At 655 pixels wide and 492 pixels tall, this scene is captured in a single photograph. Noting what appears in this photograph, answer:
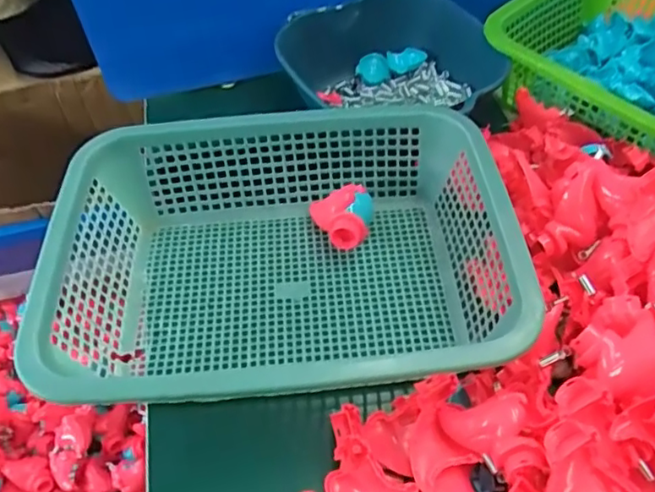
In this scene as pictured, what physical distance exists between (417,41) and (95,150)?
385mm

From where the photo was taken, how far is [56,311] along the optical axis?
419mm

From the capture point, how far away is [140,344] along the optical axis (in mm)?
482

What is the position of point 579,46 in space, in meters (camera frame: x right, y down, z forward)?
(0.300, -0.237, 0.689)

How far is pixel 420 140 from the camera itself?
0.541 m

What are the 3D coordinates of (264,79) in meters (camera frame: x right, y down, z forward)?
(-0.076, -0.201, 0.713)

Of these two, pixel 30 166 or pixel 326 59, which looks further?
pixel 30 166

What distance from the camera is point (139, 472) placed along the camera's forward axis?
854 mm

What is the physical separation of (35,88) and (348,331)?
0.994 meters

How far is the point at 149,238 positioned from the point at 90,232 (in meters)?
0.078

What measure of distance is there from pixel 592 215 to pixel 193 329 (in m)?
0.342

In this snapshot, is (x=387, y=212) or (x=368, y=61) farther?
(x=368, y=61)

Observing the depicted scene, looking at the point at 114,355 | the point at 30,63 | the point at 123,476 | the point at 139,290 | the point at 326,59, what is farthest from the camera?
the point at 30,63

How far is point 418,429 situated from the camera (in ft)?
1.293

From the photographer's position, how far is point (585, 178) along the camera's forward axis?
0.459 m

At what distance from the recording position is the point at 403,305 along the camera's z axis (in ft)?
1.647

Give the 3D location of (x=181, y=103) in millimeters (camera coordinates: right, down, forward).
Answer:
(-180, -175, 729)

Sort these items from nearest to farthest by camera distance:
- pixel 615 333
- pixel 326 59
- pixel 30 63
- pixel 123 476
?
pixel 615 333, pixel 326 59, pixel 123 476, pixel 30 63

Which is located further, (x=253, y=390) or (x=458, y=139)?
(x=458, y=139)

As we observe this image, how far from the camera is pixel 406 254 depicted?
1.767ft

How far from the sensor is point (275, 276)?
52.9 centimetres

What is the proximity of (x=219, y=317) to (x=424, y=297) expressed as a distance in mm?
180

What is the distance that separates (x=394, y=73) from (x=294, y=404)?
0.417 m
